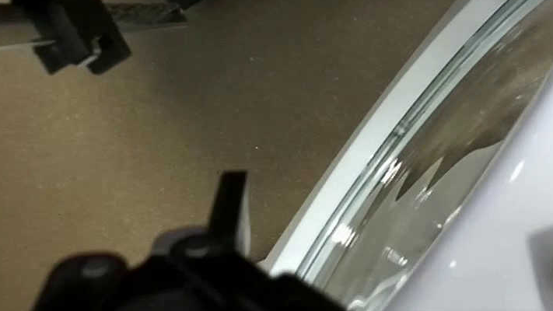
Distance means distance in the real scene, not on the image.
distance the spot at (101, 208) to the spot at (58, 52)	832 mm.
the spot at (286, 0) camera distance	855 mm.
depth to the spot at (58, 52)	244 mm.
line length the spot at (68, 179) to the spot at (143, 253)	189 mm.
range to the spot at (314, 147)	908 mm.
depth reading for the spot at (179, 127)	954 mm.
range to the spot at (143, 253)	1037 mm.
